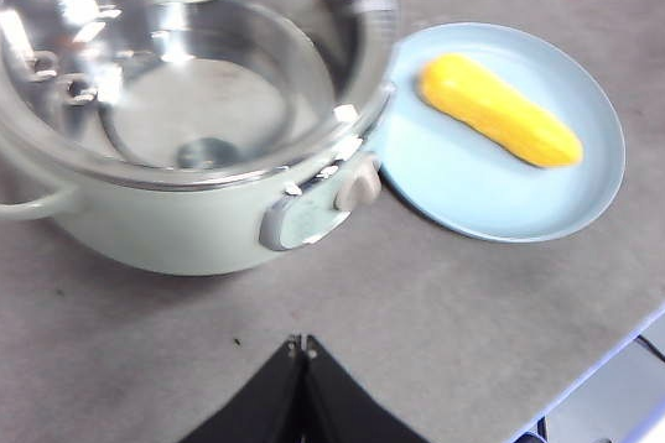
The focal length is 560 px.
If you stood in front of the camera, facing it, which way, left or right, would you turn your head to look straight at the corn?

Left

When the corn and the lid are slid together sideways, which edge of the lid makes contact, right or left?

Right

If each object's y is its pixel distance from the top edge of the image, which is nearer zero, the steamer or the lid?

The lid

